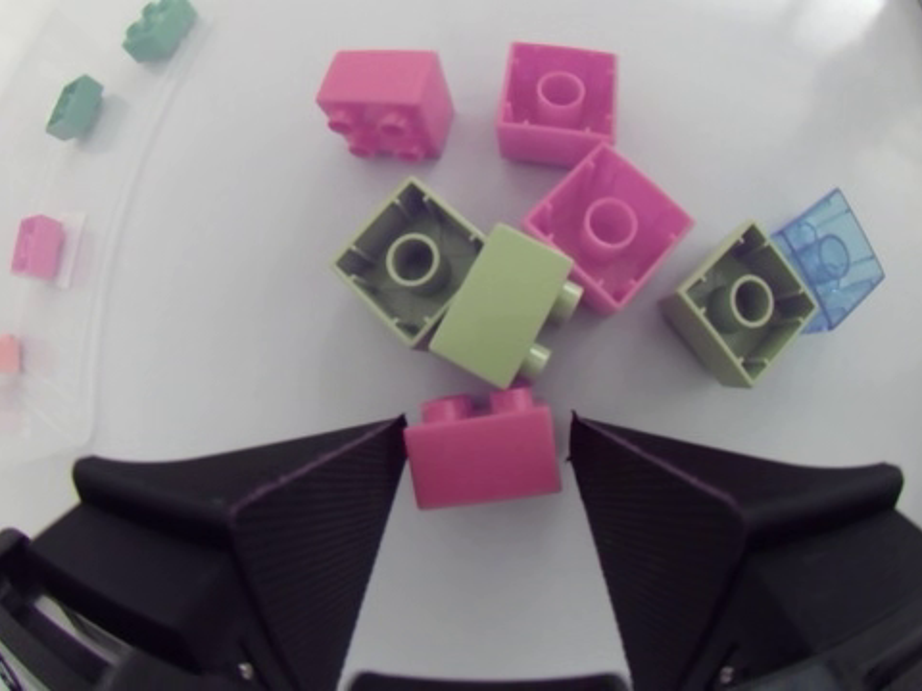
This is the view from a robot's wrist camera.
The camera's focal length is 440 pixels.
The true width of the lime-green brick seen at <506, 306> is 1.9 cm.
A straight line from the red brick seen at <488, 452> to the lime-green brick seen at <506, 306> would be 3.2 cm long.
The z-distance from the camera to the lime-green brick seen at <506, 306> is 9.2 cm.
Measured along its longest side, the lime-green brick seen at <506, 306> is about 3.2 cm.
